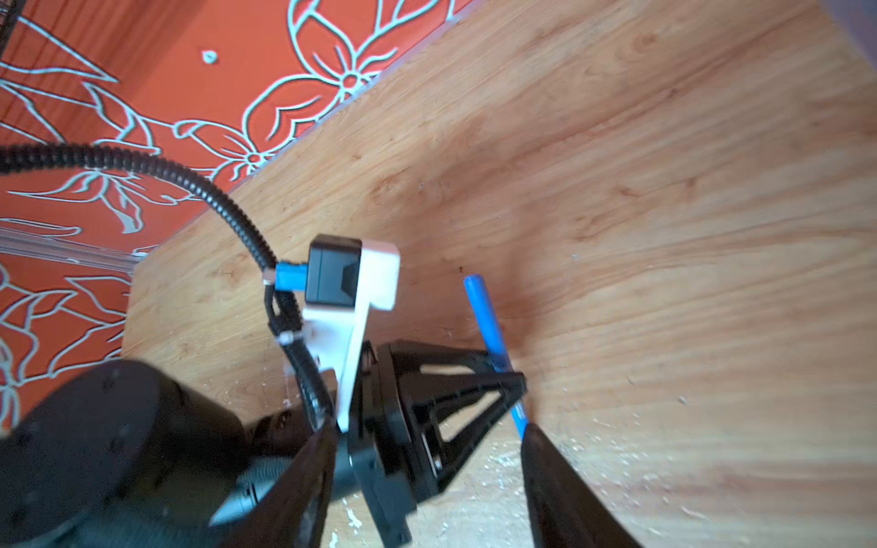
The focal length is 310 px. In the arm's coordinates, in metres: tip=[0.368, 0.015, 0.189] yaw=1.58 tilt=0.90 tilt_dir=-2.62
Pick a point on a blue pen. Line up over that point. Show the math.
Blue pen: pixel (476, 288)
Going straight down, the gripper lands at: (543, 391)
Error right in the image: about -0.027 m
Error up in the image: about 0.068 m
Image right, in the arm's axes = (cos(yaw), sin(yaw)) = (cos(1.58), sin(1.58)) = (-0.009, 1.000)
Image up, in the arm's axes = (-sin(yaw), cos(yaw)) = (-1.000, -0.009)
Move = error right * image right + error up * image up = -0.027 * (-0.009, 1.000) + 0.068 * (-1.000, -0.009) = (-0.068, -0.028) m
Goal = tip + move = (0.368, 0.015) + (-0.068, -0.028) = (0.300, -0.013) m
Distance to move = sqrt((-0.068)^2 + (-0.028)^2) = 0.074 m
Lined up to begin with (within 0.02 m)? 0.074 >= 0.02, so no
